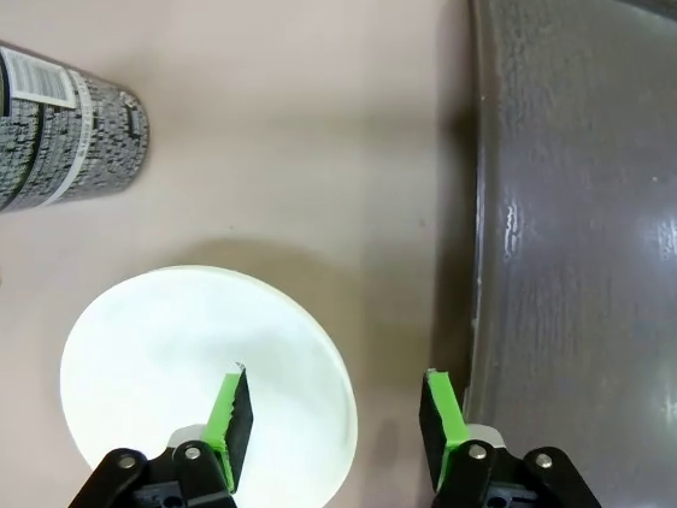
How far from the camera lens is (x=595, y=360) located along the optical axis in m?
0.185

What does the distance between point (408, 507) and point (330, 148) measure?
0.602 ft

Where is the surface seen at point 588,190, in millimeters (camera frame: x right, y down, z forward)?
(112, -29, 172)

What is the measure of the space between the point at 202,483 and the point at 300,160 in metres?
0.128

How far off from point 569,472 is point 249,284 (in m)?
0.104

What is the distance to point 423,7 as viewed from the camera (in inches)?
6.41

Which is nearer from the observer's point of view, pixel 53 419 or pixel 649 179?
pixel 649 179

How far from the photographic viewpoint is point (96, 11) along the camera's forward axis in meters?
0.160

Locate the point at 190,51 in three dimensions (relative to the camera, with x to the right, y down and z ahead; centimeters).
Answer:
(-6.2, -8.7, 16.5)

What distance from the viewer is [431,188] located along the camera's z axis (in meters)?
0.176

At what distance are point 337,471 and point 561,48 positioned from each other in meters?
0.197

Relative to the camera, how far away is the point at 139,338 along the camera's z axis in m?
0.140

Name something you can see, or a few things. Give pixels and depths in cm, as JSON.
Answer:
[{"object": "white bowl", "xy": [169, 359], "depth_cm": 14.4}]

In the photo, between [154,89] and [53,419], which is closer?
[154,89]

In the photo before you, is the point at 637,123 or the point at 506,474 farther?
the point at 637,123

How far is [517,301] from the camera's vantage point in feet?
0.590

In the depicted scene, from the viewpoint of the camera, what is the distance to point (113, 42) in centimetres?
16.3

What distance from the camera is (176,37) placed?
0.538ft
